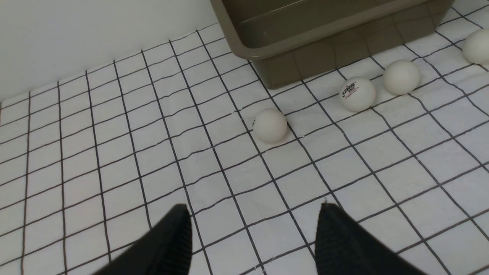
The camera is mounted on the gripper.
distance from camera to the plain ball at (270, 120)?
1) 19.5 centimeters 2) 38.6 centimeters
2
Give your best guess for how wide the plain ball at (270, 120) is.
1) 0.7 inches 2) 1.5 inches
2
